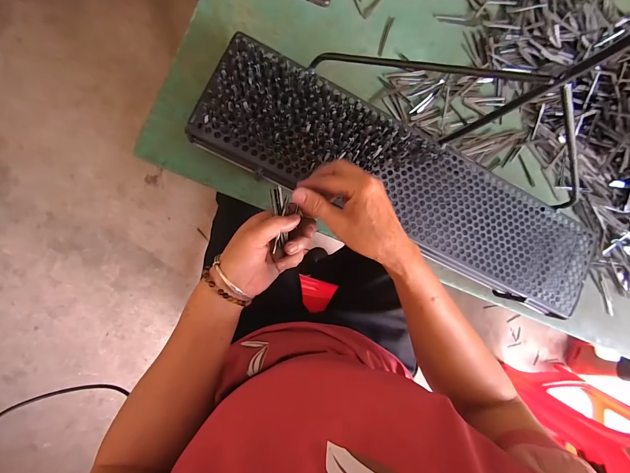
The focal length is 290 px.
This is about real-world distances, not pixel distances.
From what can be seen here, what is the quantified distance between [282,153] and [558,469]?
0.386m

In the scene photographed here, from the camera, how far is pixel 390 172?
39.4 centimetres

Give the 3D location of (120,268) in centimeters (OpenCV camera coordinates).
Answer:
(-65.2, 10.7, 97.3)

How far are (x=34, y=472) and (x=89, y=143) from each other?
3.403 ft

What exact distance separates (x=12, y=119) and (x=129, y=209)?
16.23 inches

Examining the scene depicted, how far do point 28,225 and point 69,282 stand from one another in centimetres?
20.9

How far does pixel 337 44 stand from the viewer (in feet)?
1.480

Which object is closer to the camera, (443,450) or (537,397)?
(443,450)

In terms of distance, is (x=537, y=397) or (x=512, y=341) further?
(x=512, y=341)

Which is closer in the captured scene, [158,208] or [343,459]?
[343,459]

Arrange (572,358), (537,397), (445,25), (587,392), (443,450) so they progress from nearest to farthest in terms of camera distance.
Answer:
(443,450) < (445,25) < (537,397) < (587,392) < (572,358)

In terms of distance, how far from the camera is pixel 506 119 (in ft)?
1.669

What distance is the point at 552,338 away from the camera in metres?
1.288

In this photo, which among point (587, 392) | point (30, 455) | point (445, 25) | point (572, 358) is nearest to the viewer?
point (445, 25)

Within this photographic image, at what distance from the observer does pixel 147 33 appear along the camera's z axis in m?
0.952

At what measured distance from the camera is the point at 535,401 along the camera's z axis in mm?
1033

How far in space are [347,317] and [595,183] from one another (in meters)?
0.511

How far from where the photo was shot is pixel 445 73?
48.4cm

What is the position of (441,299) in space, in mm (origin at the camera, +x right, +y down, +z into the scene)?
(132, 66, 302)

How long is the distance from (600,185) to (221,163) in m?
0.659

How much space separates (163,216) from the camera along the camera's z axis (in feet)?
3.104

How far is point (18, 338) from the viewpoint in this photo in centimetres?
89.7

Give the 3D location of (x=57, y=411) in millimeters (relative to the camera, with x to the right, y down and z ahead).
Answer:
(-826, 561, 931)
